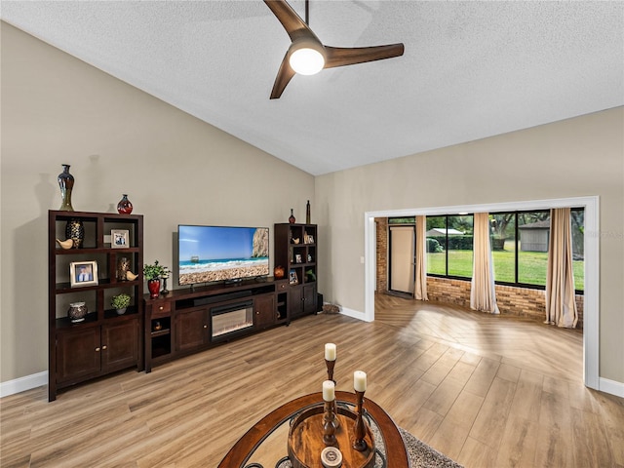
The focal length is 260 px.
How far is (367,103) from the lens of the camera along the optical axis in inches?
116

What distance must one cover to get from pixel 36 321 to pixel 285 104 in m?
3.57

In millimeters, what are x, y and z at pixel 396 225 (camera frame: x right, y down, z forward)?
(2194, -216, 6797)

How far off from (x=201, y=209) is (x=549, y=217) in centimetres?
607

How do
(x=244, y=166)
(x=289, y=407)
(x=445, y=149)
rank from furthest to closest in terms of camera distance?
(x=244, y=166)
(x=445, y=149)
(x=289, y=407)

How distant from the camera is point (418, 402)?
2391mm

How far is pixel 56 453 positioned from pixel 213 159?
11.5 ft

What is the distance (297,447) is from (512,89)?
3.30 metres

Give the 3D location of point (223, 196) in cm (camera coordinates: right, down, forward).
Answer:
(-141, -60, 417)

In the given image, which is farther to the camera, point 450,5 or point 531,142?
point 531,142

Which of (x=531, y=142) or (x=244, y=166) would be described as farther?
(x=244, y=166)

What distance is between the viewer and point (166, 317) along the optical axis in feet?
10.3

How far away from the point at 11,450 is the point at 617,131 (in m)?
5.76

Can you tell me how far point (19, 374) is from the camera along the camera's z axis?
8.52 feet

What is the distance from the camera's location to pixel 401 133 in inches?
138

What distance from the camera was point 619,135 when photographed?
2.53 meters

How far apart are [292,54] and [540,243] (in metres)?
5.77

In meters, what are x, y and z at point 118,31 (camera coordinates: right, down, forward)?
(-1.83, -1.91, 2.47)

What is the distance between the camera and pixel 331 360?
5.23ft

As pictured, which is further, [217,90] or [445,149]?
[445,149]

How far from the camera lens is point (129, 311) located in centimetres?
297

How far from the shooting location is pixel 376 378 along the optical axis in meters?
2.77

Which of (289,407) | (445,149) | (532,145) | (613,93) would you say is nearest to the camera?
(289,407)
